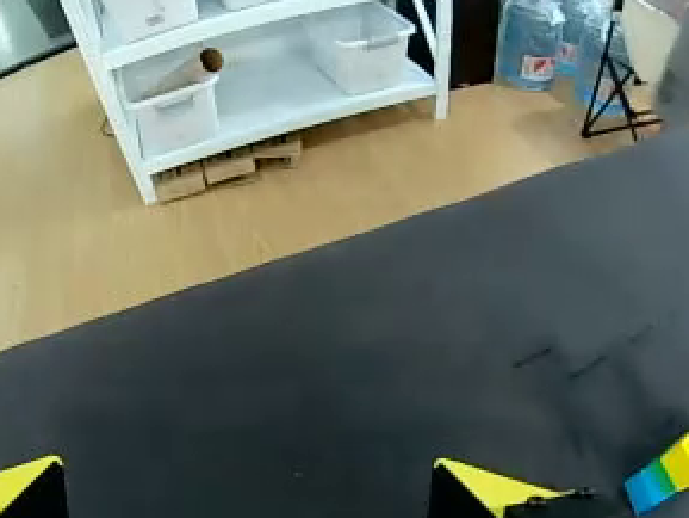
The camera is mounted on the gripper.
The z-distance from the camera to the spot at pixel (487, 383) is 0.39 m.
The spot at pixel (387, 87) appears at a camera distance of 1.70 m.
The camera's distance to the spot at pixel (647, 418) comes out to 0.36 m.
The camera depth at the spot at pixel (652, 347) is 0.40 m.
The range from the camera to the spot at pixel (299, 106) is 1.63 m.
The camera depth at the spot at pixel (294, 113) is 1.60 m.
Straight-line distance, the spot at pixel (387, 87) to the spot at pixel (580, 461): 1.55 m.
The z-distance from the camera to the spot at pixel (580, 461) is 0.34 m.
